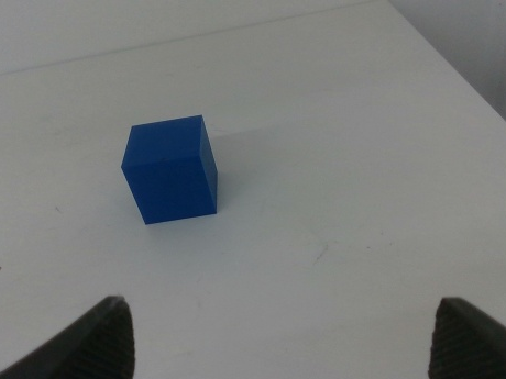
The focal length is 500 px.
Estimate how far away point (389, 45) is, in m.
0.51
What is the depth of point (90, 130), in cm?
46.7
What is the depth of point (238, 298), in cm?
28.4
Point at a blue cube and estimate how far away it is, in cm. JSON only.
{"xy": [169, 170], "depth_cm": 31.5}
